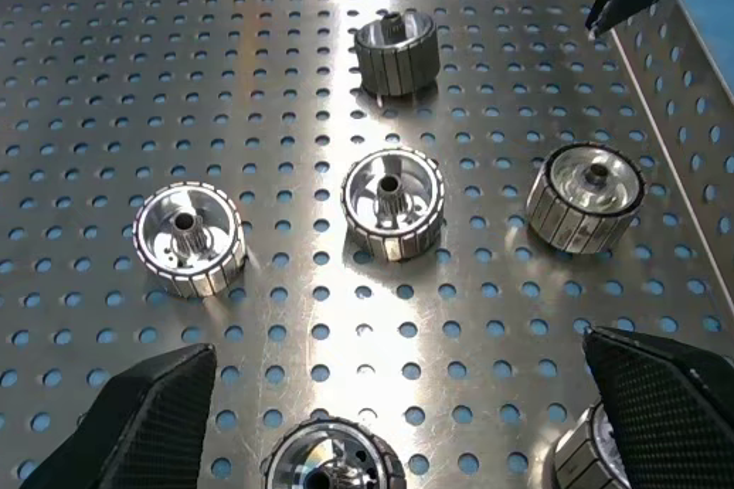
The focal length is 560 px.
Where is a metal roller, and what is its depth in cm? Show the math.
Location: (587, 196)
Edges: (552, 245), (614, 152)
Span in pixels = √((614 - 552)² + (245 - 152)²) = 112 px
True span ≈ 4.0 cm
Distance from the camera = focal length · true span / span in pixels = 560 · 4.0 / 112 = 20.0 cm
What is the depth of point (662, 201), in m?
0.216
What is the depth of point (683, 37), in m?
0.225
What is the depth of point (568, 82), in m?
0.247
